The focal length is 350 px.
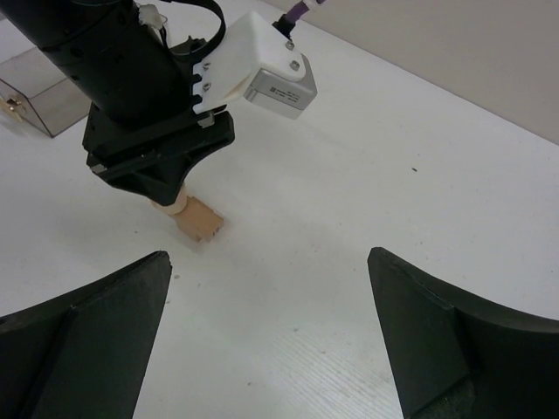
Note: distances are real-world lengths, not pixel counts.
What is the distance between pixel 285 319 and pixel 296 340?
0.022 meters

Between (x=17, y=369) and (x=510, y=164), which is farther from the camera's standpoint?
(x=510, y=164)

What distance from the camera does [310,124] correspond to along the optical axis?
479mm

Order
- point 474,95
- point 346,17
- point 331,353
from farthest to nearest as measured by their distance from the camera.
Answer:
point 346,17 → point 474,95 → point 331,353

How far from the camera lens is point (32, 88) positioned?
391 mm

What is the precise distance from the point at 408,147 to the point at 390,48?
20.5cm

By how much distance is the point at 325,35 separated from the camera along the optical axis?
1.993ft

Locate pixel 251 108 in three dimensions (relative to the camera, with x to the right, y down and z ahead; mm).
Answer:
(-42, -145, 485)

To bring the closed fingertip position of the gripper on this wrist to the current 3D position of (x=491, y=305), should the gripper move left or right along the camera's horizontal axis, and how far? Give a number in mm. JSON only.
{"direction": "right", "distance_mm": 57}

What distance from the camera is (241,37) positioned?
0.661 feet

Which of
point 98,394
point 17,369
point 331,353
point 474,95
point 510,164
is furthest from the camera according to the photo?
point 474,95

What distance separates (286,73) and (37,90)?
0.350m

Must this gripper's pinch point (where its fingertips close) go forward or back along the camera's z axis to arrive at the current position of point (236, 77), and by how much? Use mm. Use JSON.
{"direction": "forward", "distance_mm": 46}

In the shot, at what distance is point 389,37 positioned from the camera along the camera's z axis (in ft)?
1.819

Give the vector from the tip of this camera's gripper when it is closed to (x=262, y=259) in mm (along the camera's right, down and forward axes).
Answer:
(-14, 31, 213)

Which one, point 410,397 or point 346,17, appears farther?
point 346,17

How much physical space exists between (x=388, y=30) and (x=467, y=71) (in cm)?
13.9

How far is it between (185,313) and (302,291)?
0.115 metres

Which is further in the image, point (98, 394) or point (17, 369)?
point (98, 394)

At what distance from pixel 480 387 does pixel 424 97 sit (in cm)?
54.7

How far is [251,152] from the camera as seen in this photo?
44.1 centimetres

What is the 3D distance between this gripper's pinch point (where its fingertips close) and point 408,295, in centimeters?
6.3

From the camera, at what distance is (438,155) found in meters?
0.467

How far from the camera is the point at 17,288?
323 millimetres

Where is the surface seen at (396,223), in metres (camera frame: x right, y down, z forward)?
(0.135, 0.013, 0.402)

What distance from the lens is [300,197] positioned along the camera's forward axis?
16.13 inches

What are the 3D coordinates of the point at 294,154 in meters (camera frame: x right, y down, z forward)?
(0.017, -0.074, 0.445)
